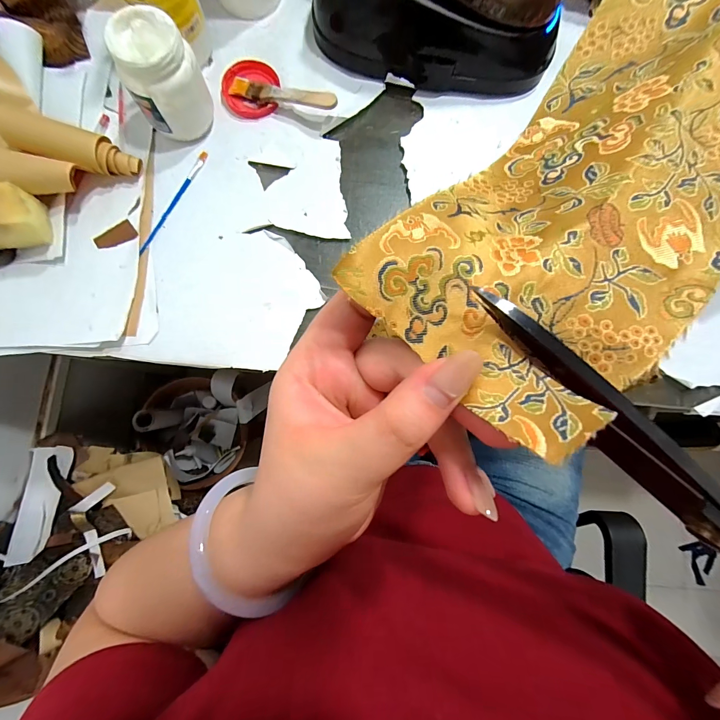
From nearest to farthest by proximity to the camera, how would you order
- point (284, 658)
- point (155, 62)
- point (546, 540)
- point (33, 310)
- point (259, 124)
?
1. point (284, 658)
2. point (155, 62)
3. point (33, 310)
4. point (259, 124)
5. point (546, 540)

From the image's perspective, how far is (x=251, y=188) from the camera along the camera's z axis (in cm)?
39.8

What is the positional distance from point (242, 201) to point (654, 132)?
1.259 ft

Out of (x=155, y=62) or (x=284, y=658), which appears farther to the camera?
(x=155, y=62)

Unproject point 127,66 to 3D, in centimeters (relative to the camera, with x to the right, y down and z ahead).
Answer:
(-21.8, -27.5, 31.2)

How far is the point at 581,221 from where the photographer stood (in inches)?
4.64

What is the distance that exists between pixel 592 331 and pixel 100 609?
35.7cm

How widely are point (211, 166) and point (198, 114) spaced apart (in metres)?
0.051

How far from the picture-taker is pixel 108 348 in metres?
0.362

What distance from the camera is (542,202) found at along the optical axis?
5.28 inches

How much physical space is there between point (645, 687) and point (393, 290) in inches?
8.51

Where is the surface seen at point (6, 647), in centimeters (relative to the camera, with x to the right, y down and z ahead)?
(-57.5, 46.8, 54.2)

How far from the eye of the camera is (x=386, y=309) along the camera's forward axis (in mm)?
125

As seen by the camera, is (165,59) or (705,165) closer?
(705,165)

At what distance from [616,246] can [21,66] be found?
611mm

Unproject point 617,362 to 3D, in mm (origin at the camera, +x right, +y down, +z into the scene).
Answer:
(86, 1, 112)

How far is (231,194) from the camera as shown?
15.59 inches

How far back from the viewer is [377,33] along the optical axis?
0.441m

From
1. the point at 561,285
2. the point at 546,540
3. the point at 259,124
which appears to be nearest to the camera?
the point at 561,285

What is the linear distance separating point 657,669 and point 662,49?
287mm

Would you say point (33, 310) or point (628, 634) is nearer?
point (628, 634)

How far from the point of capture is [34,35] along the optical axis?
0.384 m

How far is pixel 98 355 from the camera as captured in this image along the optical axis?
361 millimetres
